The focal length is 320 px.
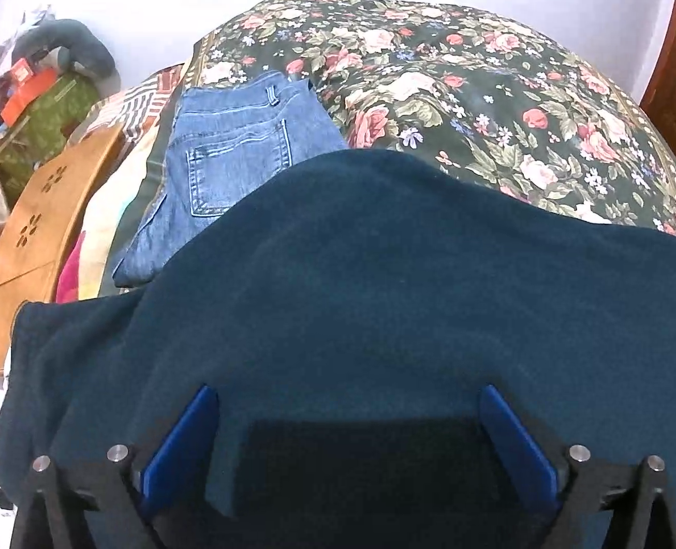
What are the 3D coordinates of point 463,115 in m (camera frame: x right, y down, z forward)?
(0.104, -0.137, 0.232)

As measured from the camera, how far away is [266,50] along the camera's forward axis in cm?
42.2

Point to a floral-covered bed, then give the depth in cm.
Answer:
(475, 80), 25.3 cm

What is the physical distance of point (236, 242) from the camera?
0.158 metres

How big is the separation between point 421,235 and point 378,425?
88mm

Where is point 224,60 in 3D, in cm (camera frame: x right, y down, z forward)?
(-19.1, -36.1, 42.1)

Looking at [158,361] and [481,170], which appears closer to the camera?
[158,361]

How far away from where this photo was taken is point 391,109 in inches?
8.61

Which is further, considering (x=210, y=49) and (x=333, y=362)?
(x=210, y=49)

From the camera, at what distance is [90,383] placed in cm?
14.7

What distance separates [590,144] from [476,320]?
0.261m

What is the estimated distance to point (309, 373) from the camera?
110 mm

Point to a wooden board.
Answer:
(41,232)

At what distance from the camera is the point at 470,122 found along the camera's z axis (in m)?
0.232

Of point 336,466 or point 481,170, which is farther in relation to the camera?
point 481,170

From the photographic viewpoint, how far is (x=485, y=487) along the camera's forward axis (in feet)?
0.267

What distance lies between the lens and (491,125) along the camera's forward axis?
23.3 centimetres

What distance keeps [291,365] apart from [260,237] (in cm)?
7.0

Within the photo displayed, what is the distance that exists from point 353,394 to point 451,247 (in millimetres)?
82
